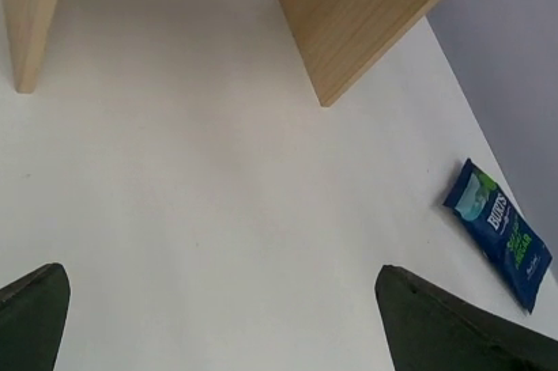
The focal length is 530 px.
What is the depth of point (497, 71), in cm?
92.3
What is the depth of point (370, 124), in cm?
74.4
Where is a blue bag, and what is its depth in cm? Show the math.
Location: (520, 257)
Edge pixels: (458, 178), (540, 283)
Size in pixels = sqrt((540 - 458)^2 + (283 - 178)^2) = 133 px
True size ≈ 18.7 cm
Distance from the camera = focal length * true size / size in pixels = 530 * 18.7 / 133 = 74.5 cm
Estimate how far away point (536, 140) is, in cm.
87.6
